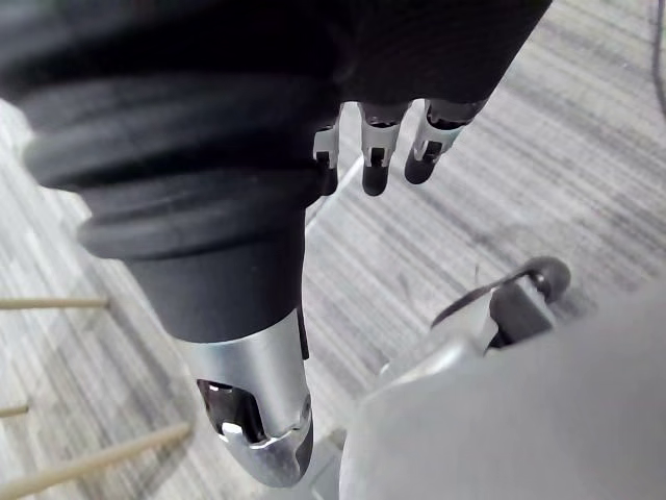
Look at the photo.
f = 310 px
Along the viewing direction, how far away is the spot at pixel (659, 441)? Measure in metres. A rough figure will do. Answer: 0.10
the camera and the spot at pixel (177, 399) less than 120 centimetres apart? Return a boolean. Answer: true
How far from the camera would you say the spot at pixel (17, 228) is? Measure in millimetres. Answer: 944
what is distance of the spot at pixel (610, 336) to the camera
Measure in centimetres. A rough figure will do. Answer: 15
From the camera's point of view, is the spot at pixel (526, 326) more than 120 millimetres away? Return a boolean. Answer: true
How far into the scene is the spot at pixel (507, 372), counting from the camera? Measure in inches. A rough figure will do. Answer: 6
